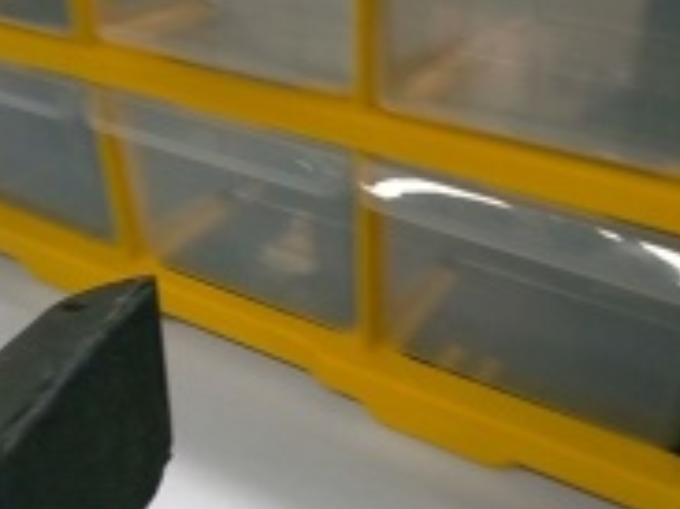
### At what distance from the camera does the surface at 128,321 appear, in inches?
3.6 in

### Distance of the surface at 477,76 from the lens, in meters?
0.228 m

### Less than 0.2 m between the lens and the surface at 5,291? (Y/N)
N

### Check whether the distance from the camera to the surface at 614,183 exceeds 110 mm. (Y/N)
Y

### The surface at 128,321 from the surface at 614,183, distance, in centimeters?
15.5 cm

